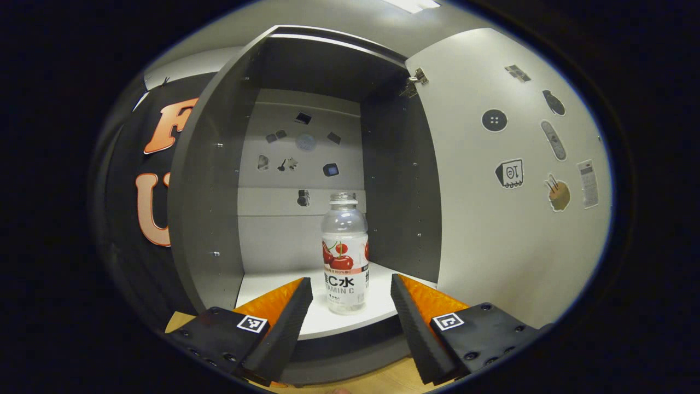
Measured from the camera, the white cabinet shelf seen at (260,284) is 304 mm away.
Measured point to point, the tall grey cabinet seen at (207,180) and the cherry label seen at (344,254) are 204 mm apart.
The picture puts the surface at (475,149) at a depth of 204 mm.
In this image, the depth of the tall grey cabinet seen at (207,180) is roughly 161 mm.
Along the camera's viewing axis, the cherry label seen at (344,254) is 212 mm out.
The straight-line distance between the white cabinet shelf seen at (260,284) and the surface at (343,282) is 222 mm.
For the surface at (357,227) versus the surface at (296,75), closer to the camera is the surface at (357,227).
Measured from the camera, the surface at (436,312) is 75 mm away.
